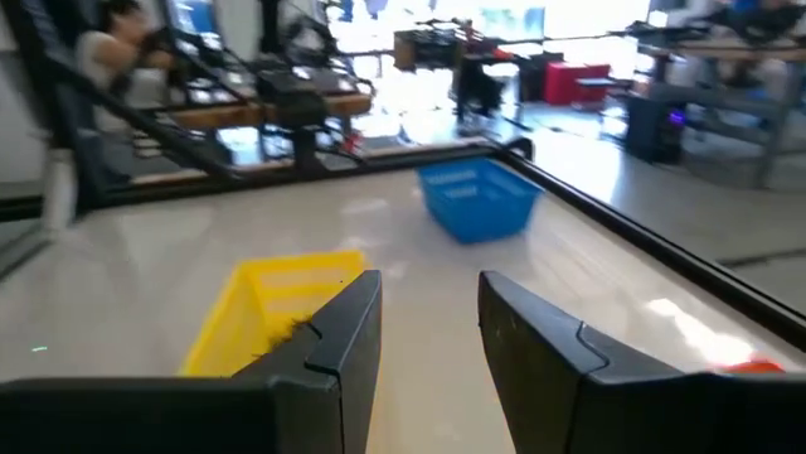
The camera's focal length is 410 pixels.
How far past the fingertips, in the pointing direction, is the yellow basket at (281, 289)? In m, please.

0.230 metres

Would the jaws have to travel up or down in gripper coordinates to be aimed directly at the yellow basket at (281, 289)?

down

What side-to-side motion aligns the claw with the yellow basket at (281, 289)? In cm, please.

left: 11.9 centimetres

